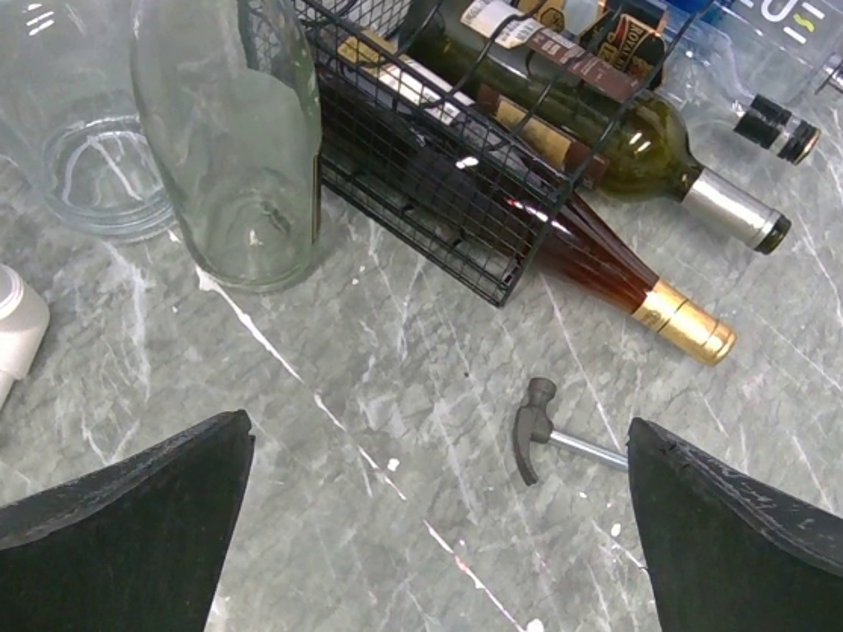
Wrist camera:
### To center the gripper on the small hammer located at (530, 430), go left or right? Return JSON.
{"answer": "right"}

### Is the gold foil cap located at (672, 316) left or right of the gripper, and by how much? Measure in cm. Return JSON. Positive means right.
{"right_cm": 13.3}

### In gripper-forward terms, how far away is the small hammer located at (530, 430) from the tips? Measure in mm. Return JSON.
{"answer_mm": 136}

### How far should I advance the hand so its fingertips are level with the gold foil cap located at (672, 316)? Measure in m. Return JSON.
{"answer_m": 0.195}

